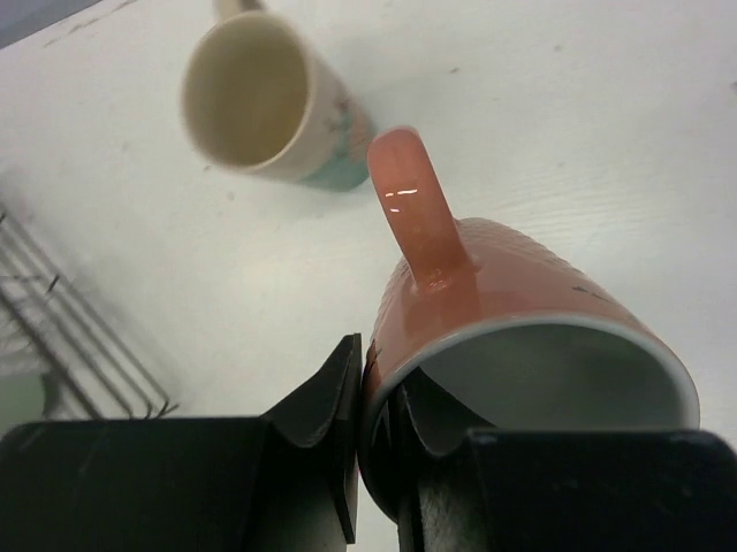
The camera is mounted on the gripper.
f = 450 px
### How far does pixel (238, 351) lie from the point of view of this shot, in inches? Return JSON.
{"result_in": 16.9}

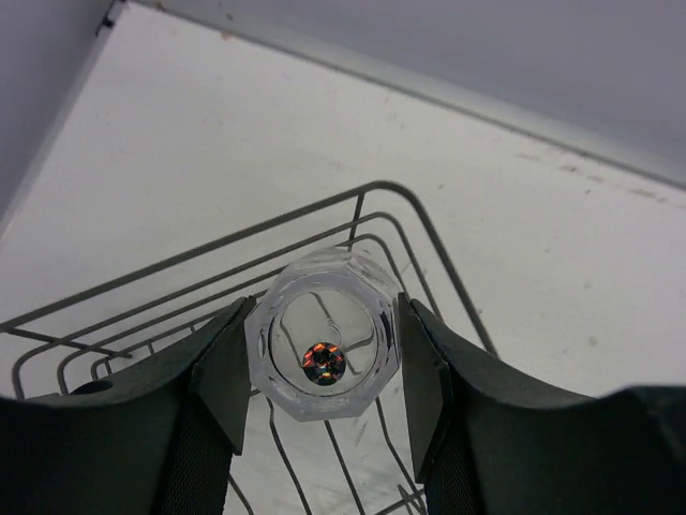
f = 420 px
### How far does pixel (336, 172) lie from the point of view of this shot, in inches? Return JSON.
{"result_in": 13.7}

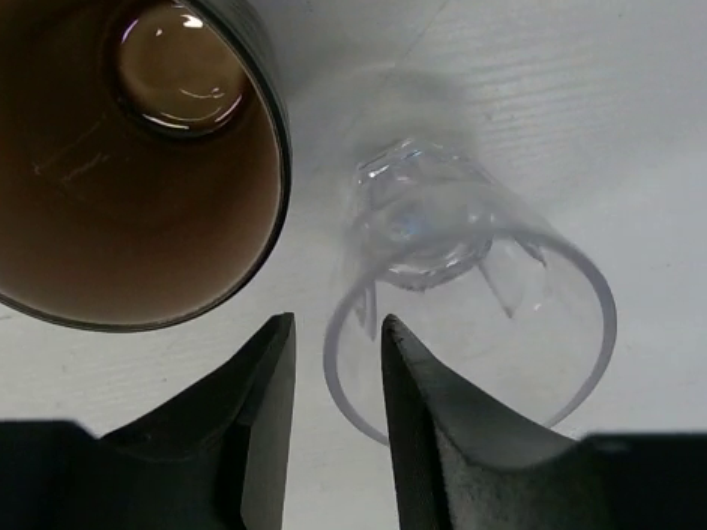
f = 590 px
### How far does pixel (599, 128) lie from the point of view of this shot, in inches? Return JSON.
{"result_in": 7.0}

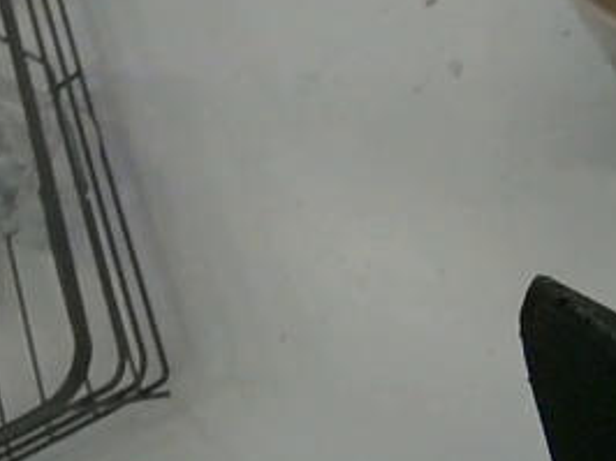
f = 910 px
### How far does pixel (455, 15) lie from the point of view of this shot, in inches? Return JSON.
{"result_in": 17.5}

